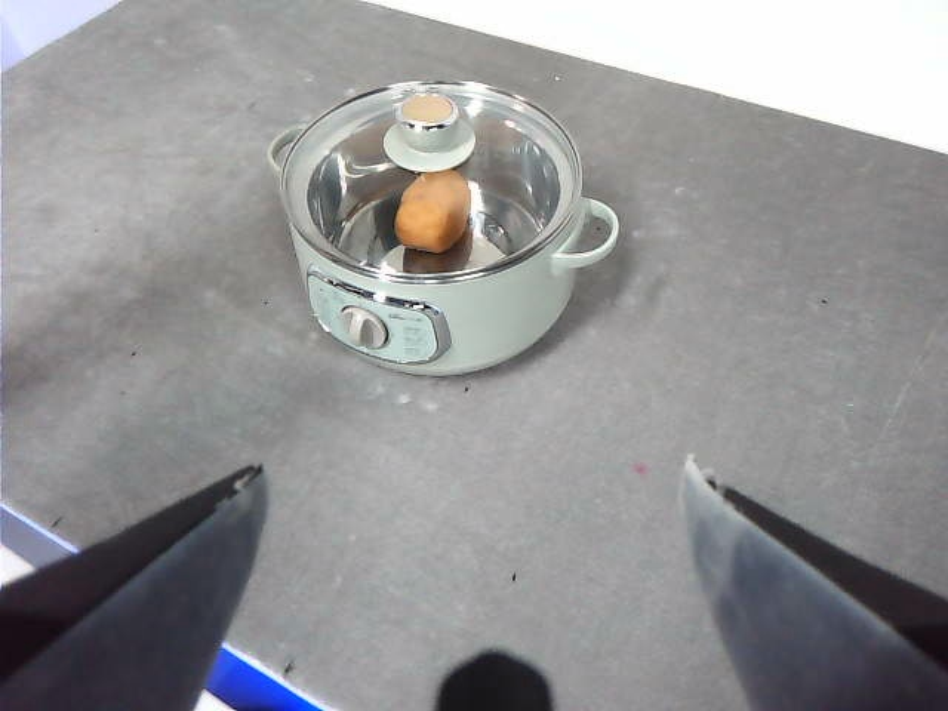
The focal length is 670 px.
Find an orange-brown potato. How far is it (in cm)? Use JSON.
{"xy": [431, 212], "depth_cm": 56.2}
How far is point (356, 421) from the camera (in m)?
0.553
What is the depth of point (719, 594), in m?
0.117
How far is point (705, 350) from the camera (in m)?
0.593
